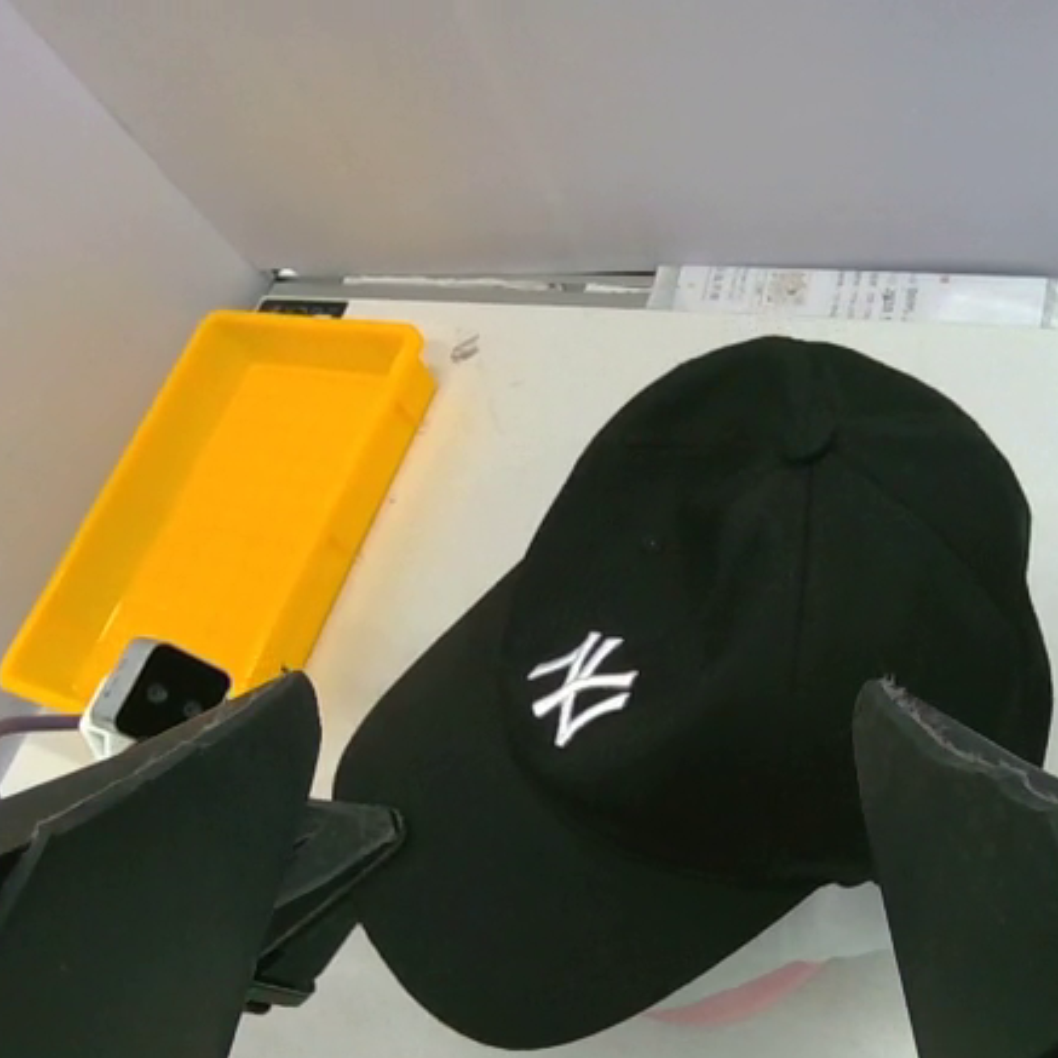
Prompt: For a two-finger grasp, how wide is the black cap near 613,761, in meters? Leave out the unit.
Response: 0.151

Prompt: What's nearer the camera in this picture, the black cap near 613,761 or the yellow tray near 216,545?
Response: black cap

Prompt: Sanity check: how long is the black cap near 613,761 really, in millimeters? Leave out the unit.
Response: 247

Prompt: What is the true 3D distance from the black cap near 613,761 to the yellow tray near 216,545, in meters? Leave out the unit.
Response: 0.643

